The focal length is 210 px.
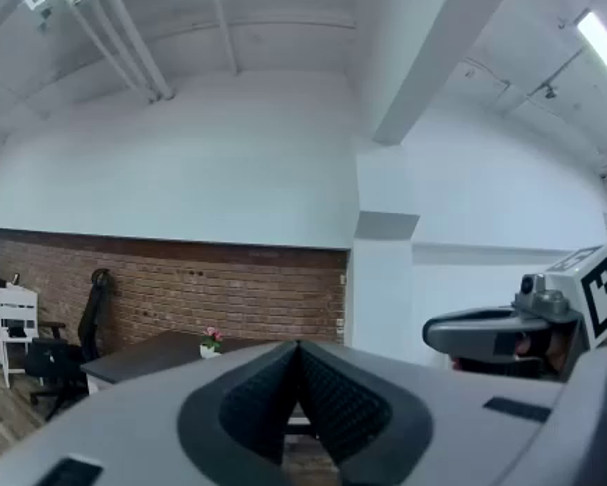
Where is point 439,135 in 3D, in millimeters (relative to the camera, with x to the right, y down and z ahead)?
(1232, -954, 1589)

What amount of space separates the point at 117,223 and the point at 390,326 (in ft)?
6.996

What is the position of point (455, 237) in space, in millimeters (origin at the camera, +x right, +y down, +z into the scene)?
(1162, -35, 1416)

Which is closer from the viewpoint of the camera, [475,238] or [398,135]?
[398,135]

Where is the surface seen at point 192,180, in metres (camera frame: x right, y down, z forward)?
(-0.821, -0.465, 1.405)

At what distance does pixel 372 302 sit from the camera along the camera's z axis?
4.192ft

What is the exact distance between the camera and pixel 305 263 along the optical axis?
149.9 centimetres

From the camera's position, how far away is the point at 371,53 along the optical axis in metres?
1.076

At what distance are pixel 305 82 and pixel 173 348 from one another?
2.294 metres

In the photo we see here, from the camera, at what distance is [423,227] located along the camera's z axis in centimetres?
141.2

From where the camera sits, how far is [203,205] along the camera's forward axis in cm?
138.0

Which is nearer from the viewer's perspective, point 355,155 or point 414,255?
point 355,155

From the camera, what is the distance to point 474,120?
1.677 metres

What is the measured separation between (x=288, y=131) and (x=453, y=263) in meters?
1.719

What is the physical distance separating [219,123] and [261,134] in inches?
15.13

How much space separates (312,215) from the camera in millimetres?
1417

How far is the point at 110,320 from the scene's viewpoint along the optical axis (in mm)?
1315

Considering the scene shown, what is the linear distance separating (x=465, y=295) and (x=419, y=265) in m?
0.547

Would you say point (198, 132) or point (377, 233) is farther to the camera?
point (198, 132)

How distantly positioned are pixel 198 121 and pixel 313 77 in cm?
113.0

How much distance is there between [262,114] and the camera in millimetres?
1531
